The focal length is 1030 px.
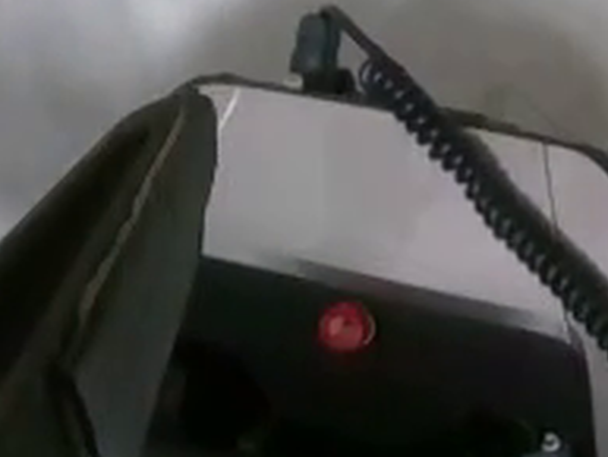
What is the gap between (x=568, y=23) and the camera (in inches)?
29.84

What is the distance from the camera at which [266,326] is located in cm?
60.1

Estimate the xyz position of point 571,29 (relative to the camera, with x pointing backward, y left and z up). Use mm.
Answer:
(-757, -200, 149)

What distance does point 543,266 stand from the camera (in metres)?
0.52

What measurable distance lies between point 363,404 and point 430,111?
16.3 centimetres

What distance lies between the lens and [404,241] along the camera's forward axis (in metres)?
0.56

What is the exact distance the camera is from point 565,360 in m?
0.53

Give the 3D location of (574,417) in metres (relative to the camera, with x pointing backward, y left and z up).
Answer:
(-0.531, -0.139, -0.098)

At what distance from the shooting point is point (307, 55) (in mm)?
623

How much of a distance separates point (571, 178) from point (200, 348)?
0.24 meters

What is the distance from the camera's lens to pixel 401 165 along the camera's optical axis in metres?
0.56

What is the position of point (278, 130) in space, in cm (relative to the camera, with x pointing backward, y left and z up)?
(-59.1, 1.2, 5.4)

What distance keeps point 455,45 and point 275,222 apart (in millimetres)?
279

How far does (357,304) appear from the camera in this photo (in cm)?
57.3

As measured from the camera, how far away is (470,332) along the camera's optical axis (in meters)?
0.55
